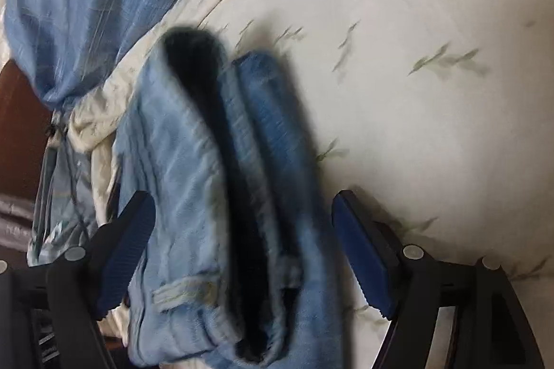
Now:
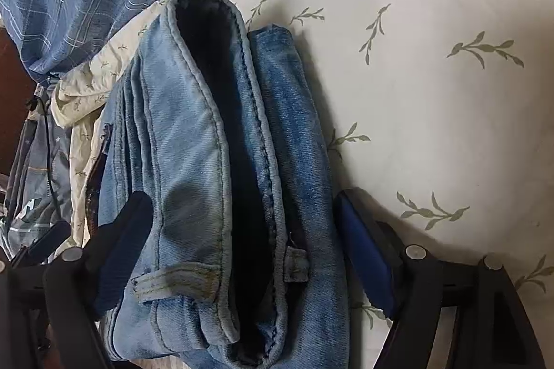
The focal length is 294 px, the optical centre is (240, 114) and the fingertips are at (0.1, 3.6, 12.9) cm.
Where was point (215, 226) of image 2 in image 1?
[215, 242]
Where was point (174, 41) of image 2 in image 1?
[167, 77]
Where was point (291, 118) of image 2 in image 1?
[278, 140]
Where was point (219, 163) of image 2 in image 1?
[215, 186]
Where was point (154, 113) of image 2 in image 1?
[157, 144]
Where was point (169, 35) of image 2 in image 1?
[163, 71]
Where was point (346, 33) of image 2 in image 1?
[322, 53]
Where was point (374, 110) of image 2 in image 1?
[350, 127]
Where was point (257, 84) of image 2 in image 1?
[245, 110]
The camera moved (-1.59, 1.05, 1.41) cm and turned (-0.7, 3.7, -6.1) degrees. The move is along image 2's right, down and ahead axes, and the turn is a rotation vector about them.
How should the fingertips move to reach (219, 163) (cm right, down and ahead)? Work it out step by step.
Same point in image 1: (215, 186)
Lens distortion: small
Corrected for the turn = (215, 186) rotated by (0.7, -3.7, 6.1) degrees = (188, 179)
Parallax in x = 188 - 219 = -31 px
Pixels from centre = 188 - 240 = -52 px
Depth = (focal length × move right - pixels from centre × move ahead) / parallax = (294 × (-1.59) - (-52) × 1.41) / (-31) = (-467.46 - (-73.32)) / (-31) = -394.14 / (-31) = 12.7 cm
Right of the camera = (x - centre x) × depth / focal length = (219 - 240) × 12.7 / 294 = -0.9 cm
Down from the camera = (y - centre y) × depth / focal length = (163 - 114) × 12.7 / 294 = 2.1 cm
From the fingertips = (right, down, depth) - fingertips = (-0.9, 2.1, 12.7) - (0.1, 3.6, 12.9) = (-1.0, -1.5, -0.2) cm
Between the fingers? maybe
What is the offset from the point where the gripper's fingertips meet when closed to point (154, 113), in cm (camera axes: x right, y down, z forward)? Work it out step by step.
Same point in image 1: (157, 144)
Lens distortion: small
Corrected for the turn = (157, 144) rotated by (0.7, -3.7, 6.1) degrees = (134, 131)
Parallax in x = 134 - 154 = -20 px
Pixels from centre = 134 - 240 = -106 px
Depth = (focal length × move right - pixels from centre × move ahead) / parallax = (294 × (-1.59) - (-106) × 1.41) / (-20) = (-467.46 - (-149.46)) / (-20) = -318 / (-20) = 15.9 cm
Right of the camera ≈ -4.8 cm
Down from the camera ≈ -0.1 cm
From the fingertips = (right, down, depth) - fingertips = (-4.8, -0.1, 15.9) - (0.1, 3.6, 12.9) = (-4.9, -3.7, 3.0) cm
Between the fingers? no
